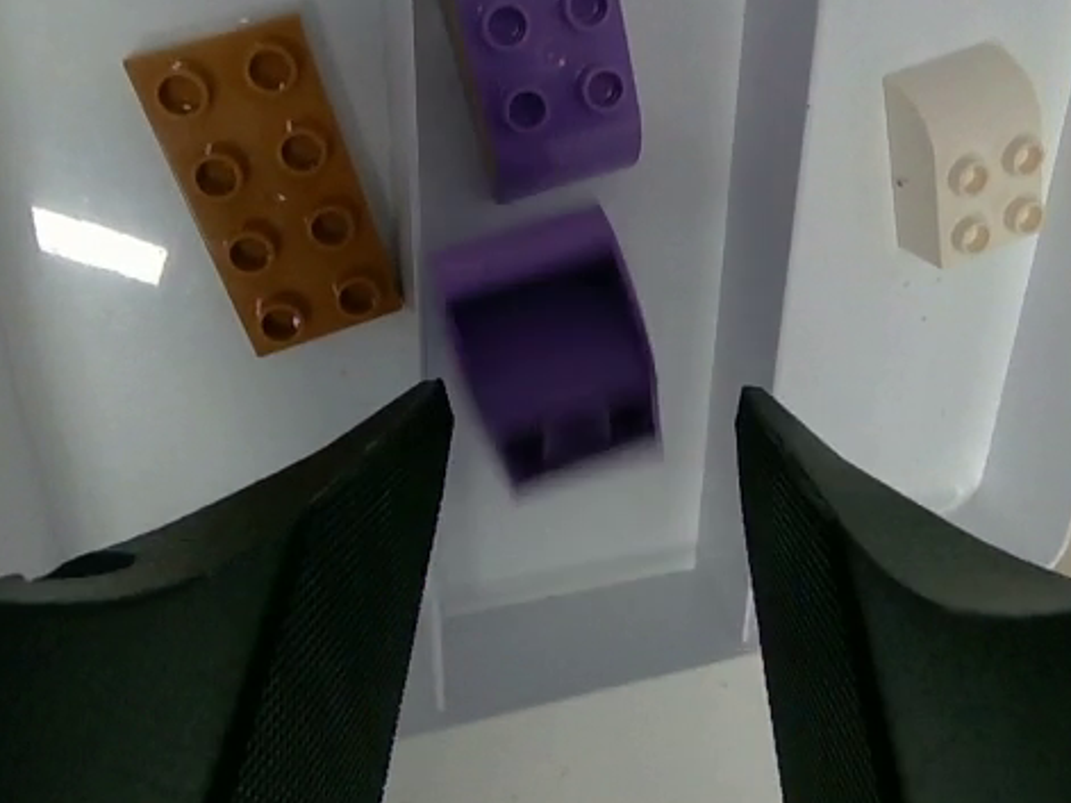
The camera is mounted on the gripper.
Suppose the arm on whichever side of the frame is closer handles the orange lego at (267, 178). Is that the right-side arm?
no
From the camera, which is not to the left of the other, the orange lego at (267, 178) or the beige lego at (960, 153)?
the beige lego
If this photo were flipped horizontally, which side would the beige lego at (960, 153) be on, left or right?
left
